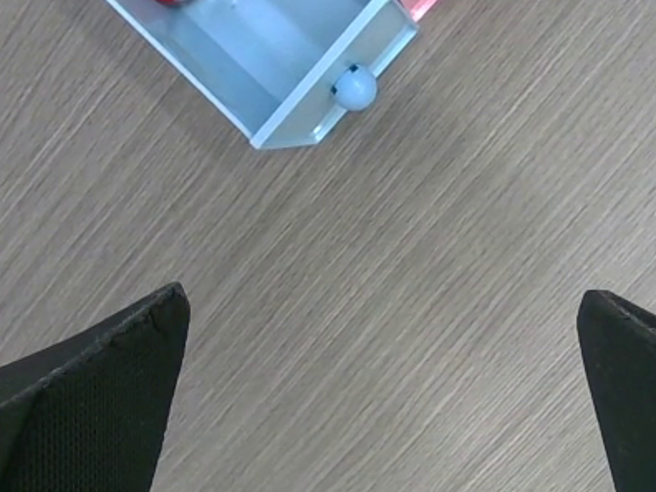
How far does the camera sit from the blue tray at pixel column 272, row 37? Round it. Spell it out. Thirty-one centimetres.
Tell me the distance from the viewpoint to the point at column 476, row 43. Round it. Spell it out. Twenty-nine centimetres.
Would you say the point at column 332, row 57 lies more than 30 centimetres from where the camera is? No.
